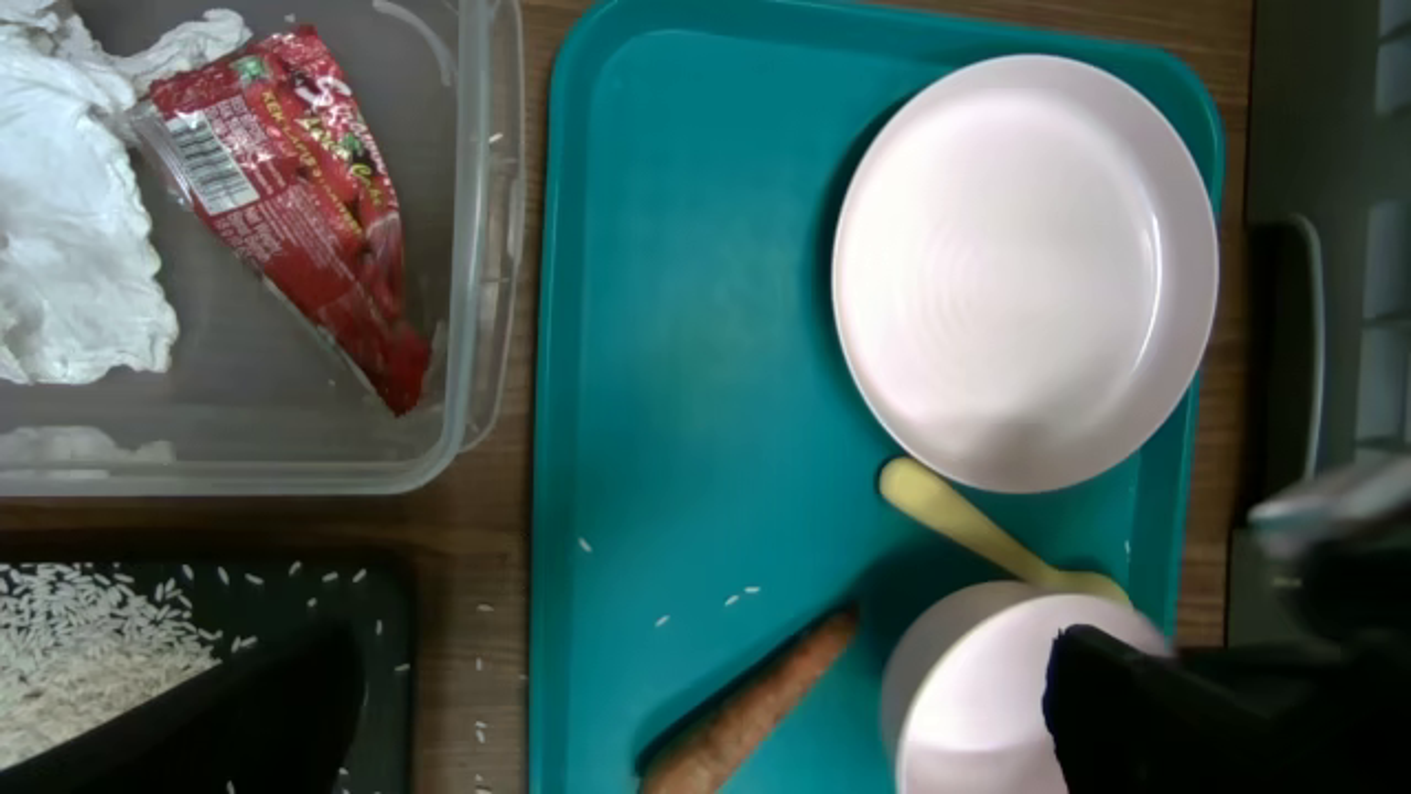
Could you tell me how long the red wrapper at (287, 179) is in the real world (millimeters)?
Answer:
I'd say 131 millimeters.
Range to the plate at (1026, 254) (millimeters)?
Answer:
That's 326 millimeters.
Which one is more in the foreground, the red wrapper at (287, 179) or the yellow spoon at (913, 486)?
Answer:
The red wrapper, it seems.
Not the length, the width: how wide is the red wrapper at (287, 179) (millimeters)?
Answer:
Looks like 54 millimeters.
